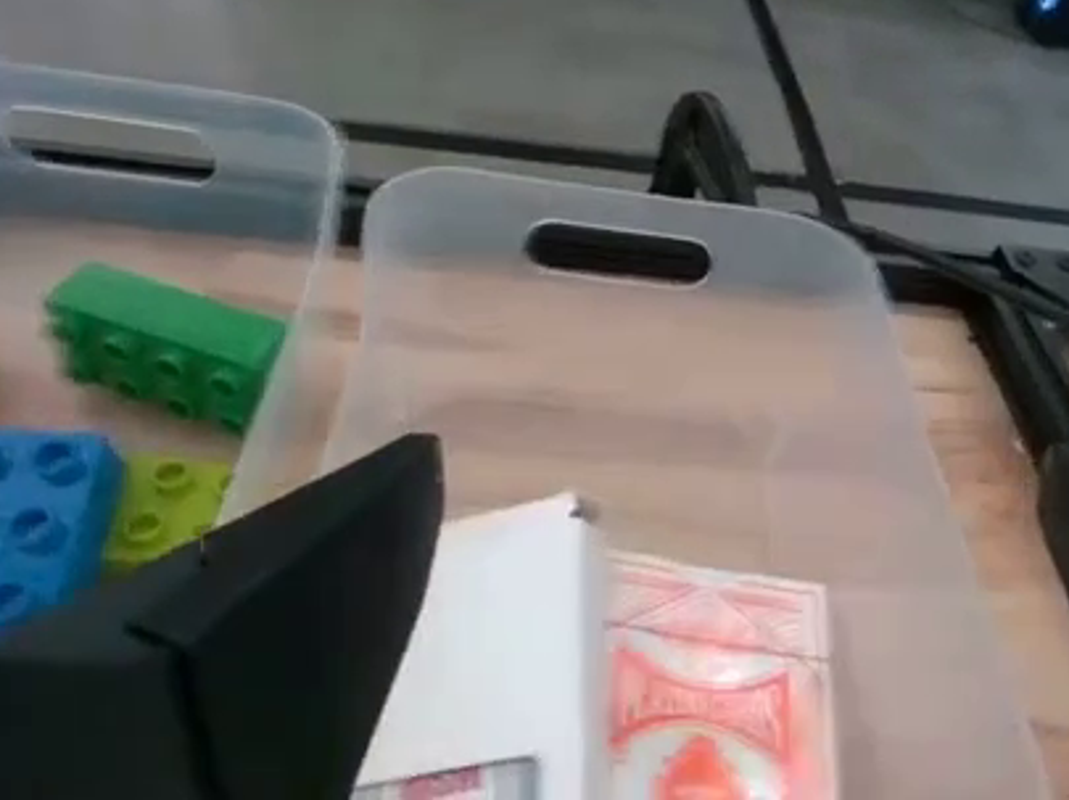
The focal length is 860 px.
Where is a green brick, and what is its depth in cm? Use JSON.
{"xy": [170, 347], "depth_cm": 24.0}
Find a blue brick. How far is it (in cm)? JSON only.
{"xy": [11, 518], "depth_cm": 19.1}
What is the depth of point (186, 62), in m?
1.961
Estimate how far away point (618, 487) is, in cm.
27.5
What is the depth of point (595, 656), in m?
0.192
